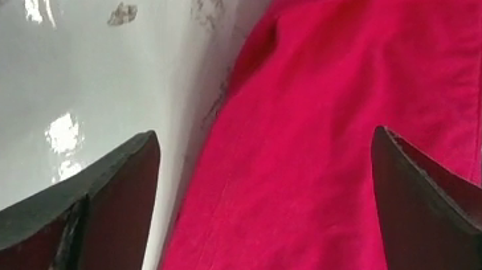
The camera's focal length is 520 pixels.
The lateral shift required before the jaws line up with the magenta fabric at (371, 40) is 49mm to the right.
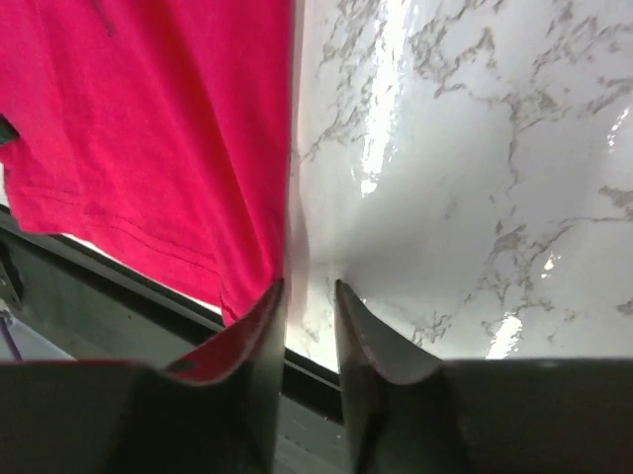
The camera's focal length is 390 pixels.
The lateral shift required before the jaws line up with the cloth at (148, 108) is 64mm to the left.
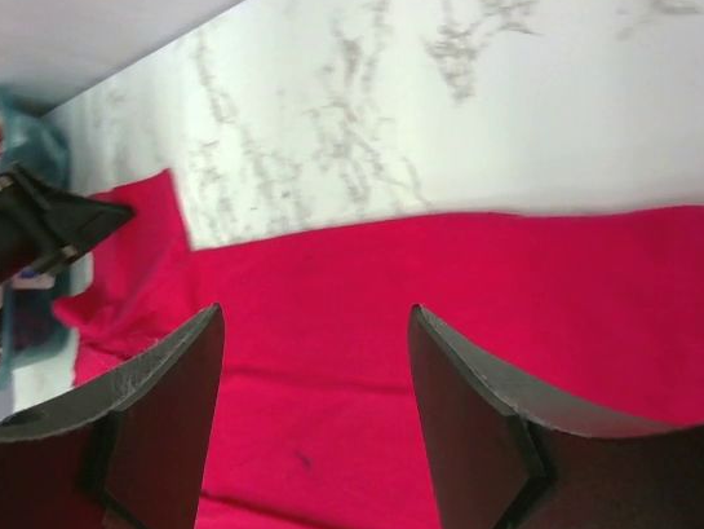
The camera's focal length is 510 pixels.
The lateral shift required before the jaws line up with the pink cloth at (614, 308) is 148mm to the right.
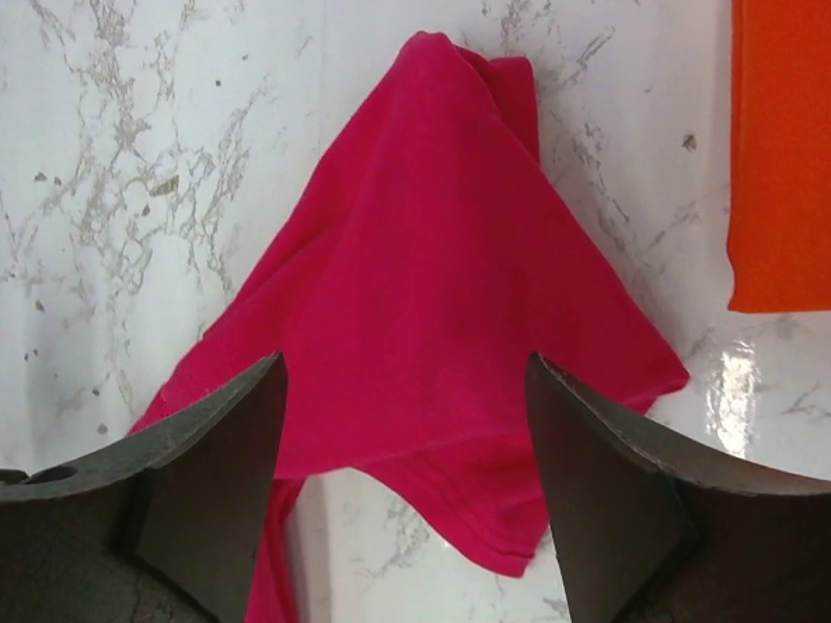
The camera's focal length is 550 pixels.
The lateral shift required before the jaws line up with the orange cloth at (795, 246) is 113mm to the right.
